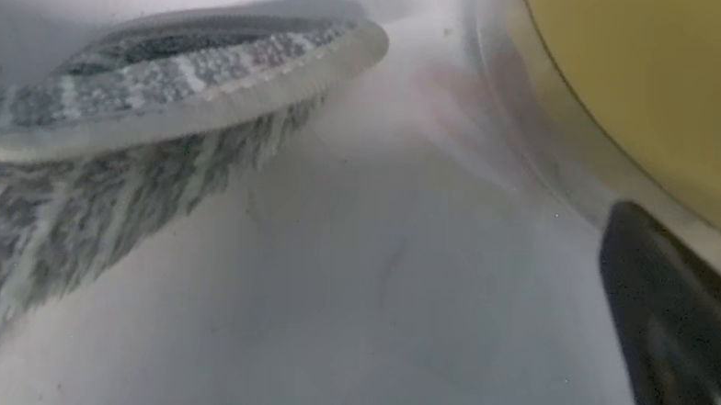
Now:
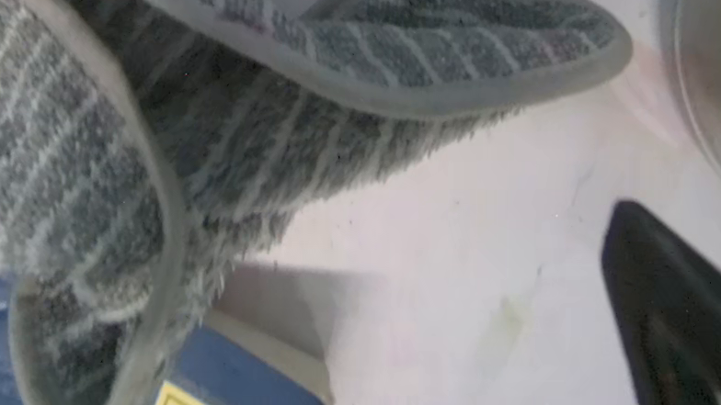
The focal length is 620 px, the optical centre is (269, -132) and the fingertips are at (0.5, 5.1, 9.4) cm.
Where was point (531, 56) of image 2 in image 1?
[220, 70]
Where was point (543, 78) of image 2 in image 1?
[233, 94]
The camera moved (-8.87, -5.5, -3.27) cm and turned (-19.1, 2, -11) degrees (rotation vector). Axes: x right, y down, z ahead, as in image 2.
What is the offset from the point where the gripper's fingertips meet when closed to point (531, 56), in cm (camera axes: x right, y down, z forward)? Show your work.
In image 1: (220, 70)
Lens distortion: small
With the camera's turn undone = (220, 70) rotated by (19.1, -2, 11) degrees = (184, -156)
Parallax in x = 184 − 531 = -347 px
Pixels from centre = 184 − 269 = -85 px
Depth = (focal length × move right − pixels from centre × move ahead) ÷ parallax = (620 × (-8.87) − (-85) × (-3.27)) ÷ (-347) = (-5499.4 − 277.95) ÷ (-347) = -5777.35 ÷ (-347) = 16.6 cm
Right of the camera ≈ 7.1 cm
Down from the camera ≈ 4.7 cm
Offset = (right, down, depth) − fingertips = (7.1, 4.7, 16.6) − (0.5, 5.1, 9.4) = (6.6, -0.4, 7.2) cm
Between the fingers? no
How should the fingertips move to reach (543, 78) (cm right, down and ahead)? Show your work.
In image 1: (233, 94)
Lens distortion: small
With the camera's turn undone = (233, 94) rotated by (19.1, -2, 11) degrees = (193, -133)
Parallax in x = 193 − 543 = -350 px
Pixels from centre = 193 − 269 = -76 px
Depth = (focal length × move right − pixels from centre × move ahead) ÷ parallax = (620 × (-8.87) − (-76) × (-3.27)) ÷ (-350) = (-5499.4 − 248.52) ÷ (-350) = -5747.92 ÷ (-350) = 16.4 cm
Right of the camera ≈ 7.2 cm
Down from the camera ≈ 5.2 cm
Offset = (right, down, depth) − fingertips = (7.2, 5.2, 16.4) − (0.5, 5.1, 9.4) = (6.7, 0.1, 7.0) cm
Between the fingers? no
